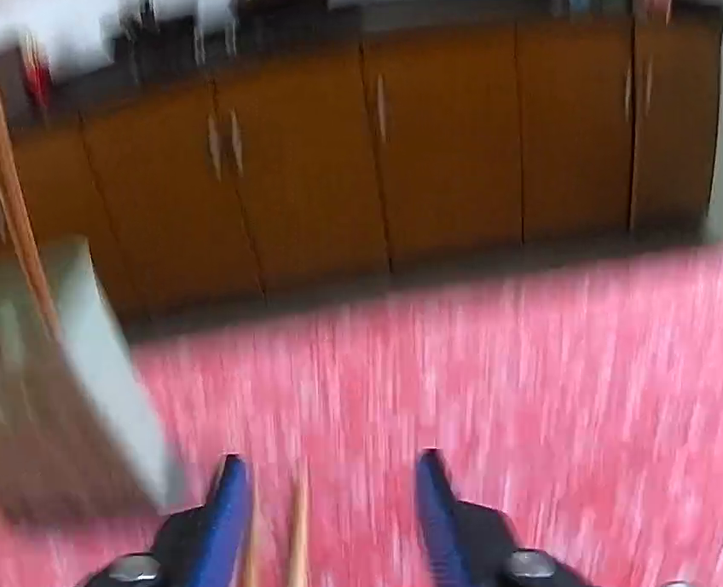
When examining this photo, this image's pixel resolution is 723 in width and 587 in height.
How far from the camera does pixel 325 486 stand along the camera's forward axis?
0.288m

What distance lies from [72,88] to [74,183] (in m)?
0.640

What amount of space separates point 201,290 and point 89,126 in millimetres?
593

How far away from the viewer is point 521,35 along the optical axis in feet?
4.081

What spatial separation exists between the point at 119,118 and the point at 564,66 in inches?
47.51

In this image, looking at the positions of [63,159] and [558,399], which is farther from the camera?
[63,159]

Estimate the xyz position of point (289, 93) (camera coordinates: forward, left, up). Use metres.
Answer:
(1.270, 0.178, 0.513)

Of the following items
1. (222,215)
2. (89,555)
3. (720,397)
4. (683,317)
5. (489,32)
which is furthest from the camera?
(222,215)

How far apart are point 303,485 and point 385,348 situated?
0.131 m

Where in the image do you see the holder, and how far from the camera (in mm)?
(61, 378), 199 mm

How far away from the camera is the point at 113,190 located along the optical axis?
132.9 cm

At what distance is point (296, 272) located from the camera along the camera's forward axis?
1545 millimetres

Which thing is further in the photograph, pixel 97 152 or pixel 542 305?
pixel 97 152

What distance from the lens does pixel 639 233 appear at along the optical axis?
1.608m

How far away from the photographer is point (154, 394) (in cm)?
37.6

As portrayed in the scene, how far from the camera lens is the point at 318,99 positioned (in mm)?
1289

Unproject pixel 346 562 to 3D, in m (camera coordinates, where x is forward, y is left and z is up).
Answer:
(0.243, 0.006, -0.136)

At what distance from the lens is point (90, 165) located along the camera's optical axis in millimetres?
1282
